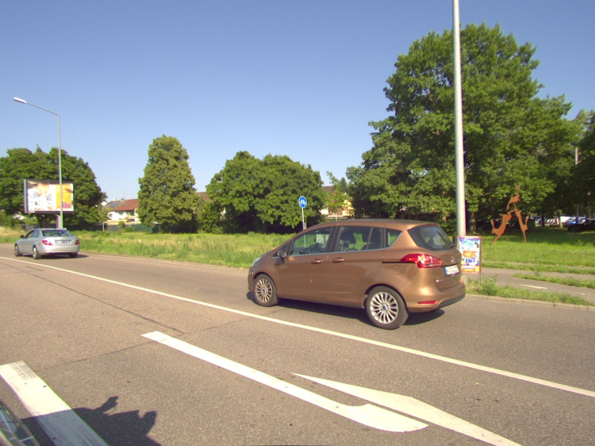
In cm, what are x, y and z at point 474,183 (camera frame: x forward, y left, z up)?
(3666, -1734, 378)

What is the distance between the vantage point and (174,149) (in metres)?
55.8

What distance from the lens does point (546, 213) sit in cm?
6015

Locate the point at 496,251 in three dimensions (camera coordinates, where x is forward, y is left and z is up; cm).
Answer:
(446, -237, -33)

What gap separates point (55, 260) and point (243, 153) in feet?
113

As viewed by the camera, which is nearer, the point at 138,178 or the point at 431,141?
the point at 431,141

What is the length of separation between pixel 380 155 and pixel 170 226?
1494 inches

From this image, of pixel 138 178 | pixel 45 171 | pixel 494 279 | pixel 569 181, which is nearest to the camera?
pixel 494 279

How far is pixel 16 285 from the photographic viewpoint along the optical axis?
371 inches

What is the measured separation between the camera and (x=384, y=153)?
136 feet

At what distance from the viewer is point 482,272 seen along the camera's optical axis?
4.49 m

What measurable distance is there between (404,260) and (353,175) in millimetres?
37262

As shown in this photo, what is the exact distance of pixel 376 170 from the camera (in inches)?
1562

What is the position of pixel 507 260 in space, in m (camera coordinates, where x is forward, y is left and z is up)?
(4.45, -2.49, -0.43)

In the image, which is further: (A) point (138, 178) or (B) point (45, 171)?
(B) point (45, 171)

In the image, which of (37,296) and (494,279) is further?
(37,296)

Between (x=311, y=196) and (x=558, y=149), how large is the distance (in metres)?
27.6

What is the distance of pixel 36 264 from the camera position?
15126mm

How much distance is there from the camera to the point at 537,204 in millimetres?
33058

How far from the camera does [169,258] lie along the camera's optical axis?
1587cm

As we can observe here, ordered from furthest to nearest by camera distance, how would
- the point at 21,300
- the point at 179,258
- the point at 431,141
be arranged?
the point at 431,141, the point at 179,258, the point at 21,300

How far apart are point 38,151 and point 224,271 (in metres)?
74.4

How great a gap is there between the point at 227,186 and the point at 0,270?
104 ft
